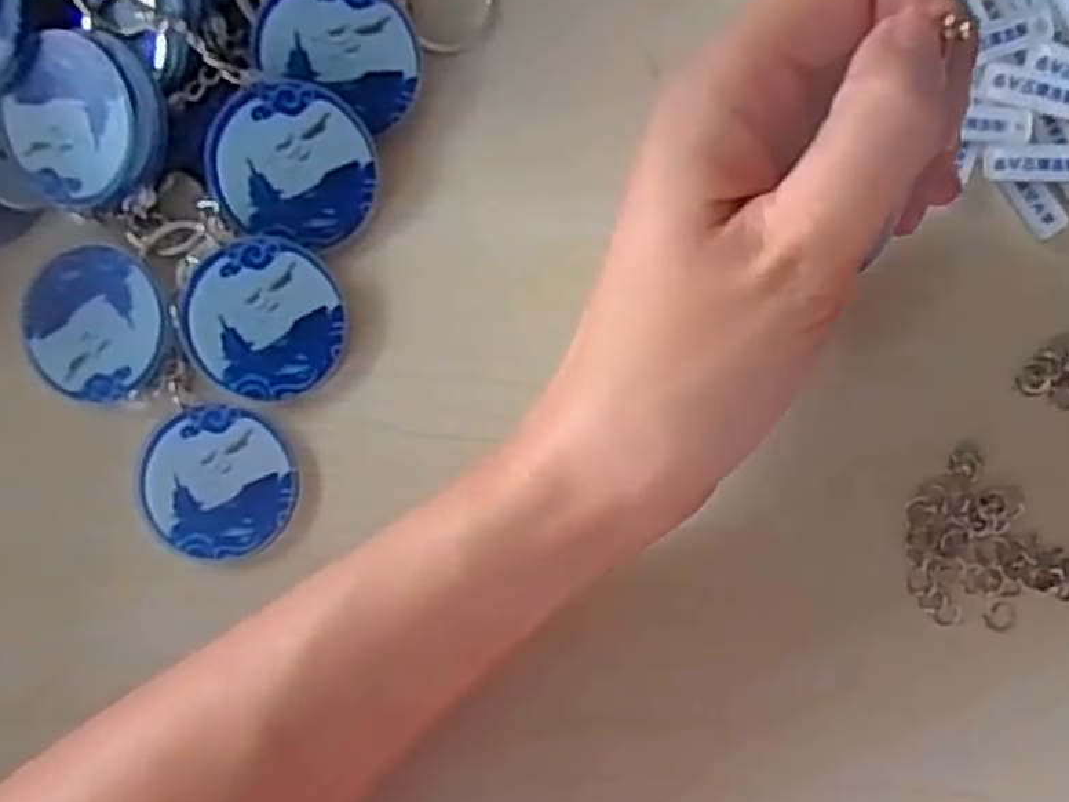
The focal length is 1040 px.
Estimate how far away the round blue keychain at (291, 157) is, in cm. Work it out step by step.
Opposite edges: (203, 170), (379, 170)
True size ~ 4.4 cm
Apparent size = 379 - 203 = 176 px
Distance = focal length * true size / apparent size = 1040 * 4.4 / 176 = 26.0 cm
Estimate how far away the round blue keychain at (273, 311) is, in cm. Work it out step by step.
Opposite edges: (178, 321), (348, 321)
True size ~ 4.3 cm
Apparent size = 348 - 178 = 170 px
Distance = focal length * true size / apparent size = 1040 * 4.3 / 170 = 26.3 cm
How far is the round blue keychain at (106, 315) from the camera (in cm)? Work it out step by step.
Opposite edges: (96, 245), (96, 405)
True size ~ 4.1 cm
Apparent size = 405 - 245 = 160 px
Distance = focal length * true size / apparent size = 1040 * 4.1 / 160 = 26.6 cm
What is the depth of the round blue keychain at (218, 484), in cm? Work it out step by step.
Opposite edges: (137, 484), (299, 484)
True size ~ 4.2 cm
Apparent size = 299 - 137 = 162 px
Distance = focal length * true size / apparent size = 1040 * 4.2 / 162 = 27.0 cm
